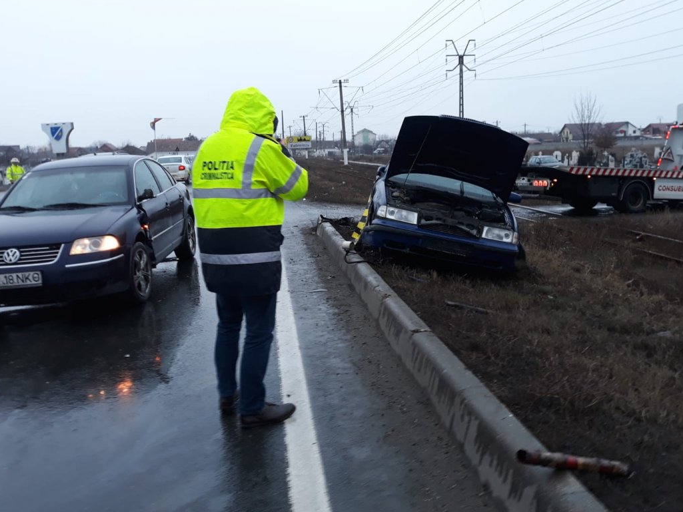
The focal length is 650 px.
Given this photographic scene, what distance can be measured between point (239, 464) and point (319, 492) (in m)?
0.55

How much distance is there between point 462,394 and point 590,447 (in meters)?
0.76

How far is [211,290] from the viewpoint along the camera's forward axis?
4056 millimetres

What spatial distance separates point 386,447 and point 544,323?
2513 mm

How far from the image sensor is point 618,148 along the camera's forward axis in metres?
72.1

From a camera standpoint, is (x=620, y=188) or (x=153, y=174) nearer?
(x=153, y=174)

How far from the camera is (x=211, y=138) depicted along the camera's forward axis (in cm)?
397

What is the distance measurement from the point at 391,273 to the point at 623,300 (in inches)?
99.9

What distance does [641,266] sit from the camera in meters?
9.05

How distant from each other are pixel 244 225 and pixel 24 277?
10.4 feet

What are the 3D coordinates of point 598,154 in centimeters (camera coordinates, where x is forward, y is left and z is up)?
(5179, -2090, 828)

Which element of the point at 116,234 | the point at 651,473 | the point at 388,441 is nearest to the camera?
the point at 651,473

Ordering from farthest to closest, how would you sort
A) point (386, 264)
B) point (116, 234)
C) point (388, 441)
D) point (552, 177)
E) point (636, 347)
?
point (552, 177) > point (386, 264) > point (116, 234) > point (636, 347) > point (388, 441)

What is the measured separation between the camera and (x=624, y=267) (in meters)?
8.72

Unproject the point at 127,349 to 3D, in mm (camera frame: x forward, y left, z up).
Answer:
(5573, 1809, -794)

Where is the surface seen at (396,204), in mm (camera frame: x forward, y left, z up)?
(7806, -670, 621)

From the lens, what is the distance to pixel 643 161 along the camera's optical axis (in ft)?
82.4

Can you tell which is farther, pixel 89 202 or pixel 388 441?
pixel 89 202

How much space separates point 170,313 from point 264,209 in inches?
126

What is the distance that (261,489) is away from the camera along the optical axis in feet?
10.8

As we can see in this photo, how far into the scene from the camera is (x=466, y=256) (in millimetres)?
7332

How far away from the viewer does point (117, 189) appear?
7.47 meters

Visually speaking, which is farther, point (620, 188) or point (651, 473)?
point (620, 188)
